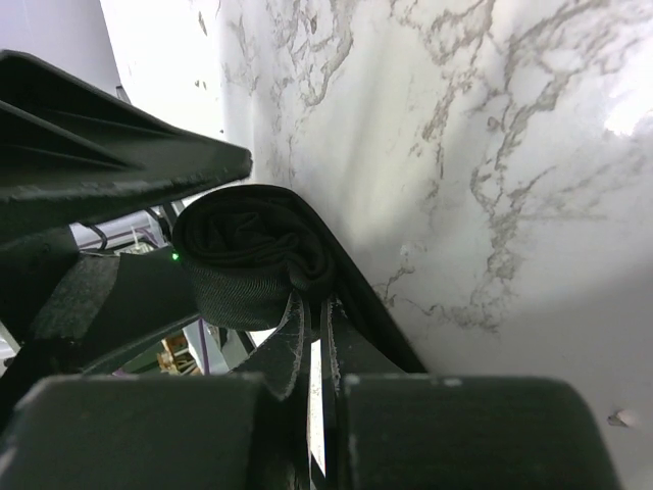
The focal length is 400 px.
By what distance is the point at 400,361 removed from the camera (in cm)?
12.4

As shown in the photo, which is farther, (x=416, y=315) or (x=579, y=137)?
(x=416, y=315)

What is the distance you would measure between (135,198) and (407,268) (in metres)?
0.081

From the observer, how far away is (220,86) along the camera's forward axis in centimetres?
19.3

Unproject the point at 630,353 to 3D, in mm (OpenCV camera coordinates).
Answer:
(50, 18, 65)

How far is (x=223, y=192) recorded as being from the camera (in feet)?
0.502

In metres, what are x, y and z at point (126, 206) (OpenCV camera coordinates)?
(-0.058, -0.011, 0.115)

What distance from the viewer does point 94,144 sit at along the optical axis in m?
0.118

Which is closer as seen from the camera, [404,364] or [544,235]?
[544,235]

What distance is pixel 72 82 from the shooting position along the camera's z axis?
12.6 centimetres

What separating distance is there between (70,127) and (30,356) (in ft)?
0.297

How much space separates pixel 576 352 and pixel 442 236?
36 mm

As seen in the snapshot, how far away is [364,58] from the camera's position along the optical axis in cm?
9.8

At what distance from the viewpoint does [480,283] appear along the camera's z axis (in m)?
0.089

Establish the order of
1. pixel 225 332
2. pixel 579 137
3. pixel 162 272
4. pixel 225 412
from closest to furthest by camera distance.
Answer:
pixel 225 412
pixel 579 137
pixel 162 272
pixel 225 332

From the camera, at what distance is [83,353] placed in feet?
0.505

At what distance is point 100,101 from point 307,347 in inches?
4.16
